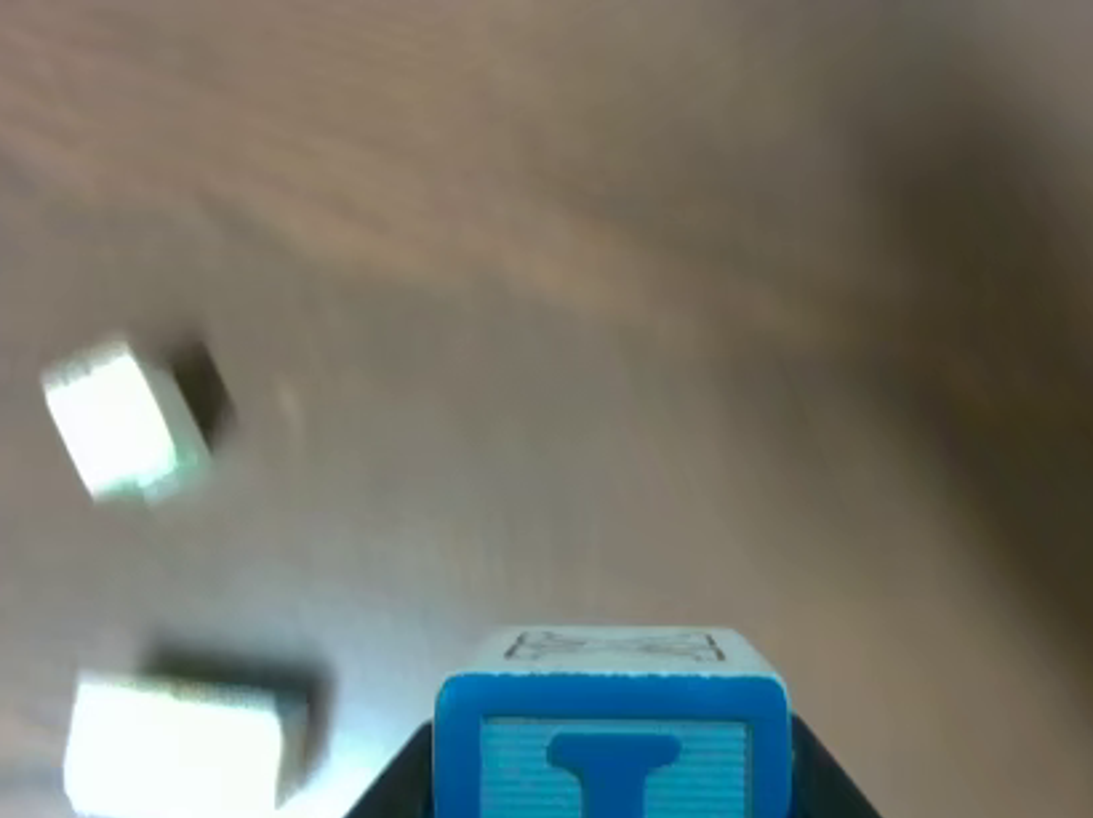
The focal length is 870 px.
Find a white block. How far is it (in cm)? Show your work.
Position in the image: (174, 744)
Endpoints: (68, 746), (289, 765)
Span in the image = sqrt((289 - 68)^2 + (765 - 746)^2) = 222 px
Actual span: about 6.3 cm
Depth = focal length * actual span / span in the image = 870 * 6.3 / 222 = 24.7 cm
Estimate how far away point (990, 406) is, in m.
0.307
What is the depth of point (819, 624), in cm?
29.5
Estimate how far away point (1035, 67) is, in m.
0.324
